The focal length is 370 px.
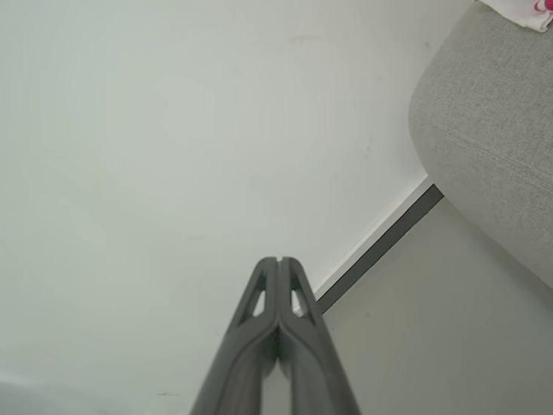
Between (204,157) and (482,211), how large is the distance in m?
0.502

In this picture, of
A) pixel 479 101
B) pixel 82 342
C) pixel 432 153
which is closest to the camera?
pixel 479 101

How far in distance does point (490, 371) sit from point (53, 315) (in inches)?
35.21

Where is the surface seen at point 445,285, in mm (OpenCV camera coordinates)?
(313, 144, 658)

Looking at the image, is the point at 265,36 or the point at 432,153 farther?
the point at 265,36

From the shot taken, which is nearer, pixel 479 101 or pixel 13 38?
pixel 479 101

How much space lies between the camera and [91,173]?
2.293 ft

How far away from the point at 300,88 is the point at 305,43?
0.230ft

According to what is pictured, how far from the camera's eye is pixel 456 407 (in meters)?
0.508

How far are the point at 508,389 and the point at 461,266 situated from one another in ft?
0.770

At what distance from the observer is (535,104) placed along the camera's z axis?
0.860 ft

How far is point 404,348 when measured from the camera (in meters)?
0.648

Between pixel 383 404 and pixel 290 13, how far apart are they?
2.240 feet

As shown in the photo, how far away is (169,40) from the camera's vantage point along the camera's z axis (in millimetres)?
619

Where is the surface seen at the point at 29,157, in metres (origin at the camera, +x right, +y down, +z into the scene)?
(-0.447, -0.089, 0.674)

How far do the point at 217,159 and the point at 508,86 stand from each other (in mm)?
513

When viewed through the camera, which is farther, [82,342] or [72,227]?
[82,342]

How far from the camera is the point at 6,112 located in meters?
0.637

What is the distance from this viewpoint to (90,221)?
2.420 feet

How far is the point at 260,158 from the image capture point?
0.717 meters

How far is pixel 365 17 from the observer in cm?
63.2

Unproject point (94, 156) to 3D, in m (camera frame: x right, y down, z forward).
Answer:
(-0.334, -0.092, 0.686)

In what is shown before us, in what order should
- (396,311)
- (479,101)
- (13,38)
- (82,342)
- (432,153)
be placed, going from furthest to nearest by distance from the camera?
(82,342) → (396,311) → (13,38) → (432,153) → (479,101)
